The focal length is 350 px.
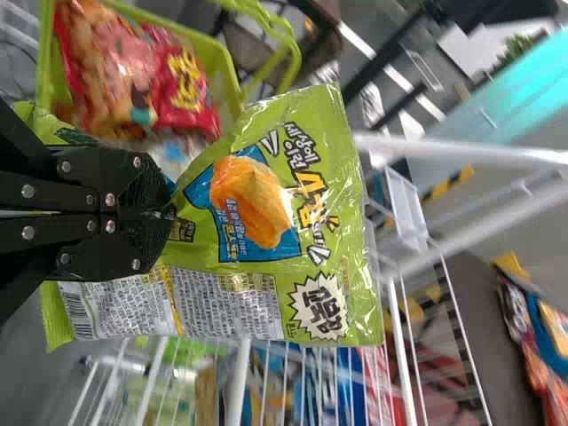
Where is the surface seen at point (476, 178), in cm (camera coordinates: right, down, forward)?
(102.3, -17.5, 189.0)

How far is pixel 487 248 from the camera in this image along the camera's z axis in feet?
5.331

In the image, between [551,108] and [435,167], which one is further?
[435,167]

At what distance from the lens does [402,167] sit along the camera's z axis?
2.475 meters

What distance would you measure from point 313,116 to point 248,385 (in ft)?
1.408

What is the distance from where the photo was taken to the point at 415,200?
6.547 ft

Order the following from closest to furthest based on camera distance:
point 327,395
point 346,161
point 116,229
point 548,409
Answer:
point 116,229
point 346,161
point 327,395
point 548,409

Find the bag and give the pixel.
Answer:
(266, 223)

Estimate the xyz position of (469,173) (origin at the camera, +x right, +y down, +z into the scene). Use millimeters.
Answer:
(1012, -210, 1946)

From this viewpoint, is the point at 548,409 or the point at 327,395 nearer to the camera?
the point at 327,395

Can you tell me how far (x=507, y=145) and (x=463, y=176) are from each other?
0.262m

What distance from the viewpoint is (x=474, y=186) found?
1.879 metres

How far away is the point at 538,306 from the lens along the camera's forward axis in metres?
1.241

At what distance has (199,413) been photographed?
1.720ft

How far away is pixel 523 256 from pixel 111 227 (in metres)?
1.779

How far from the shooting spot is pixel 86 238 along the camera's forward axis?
0.122 m

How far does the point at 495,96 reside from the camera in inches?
78.93
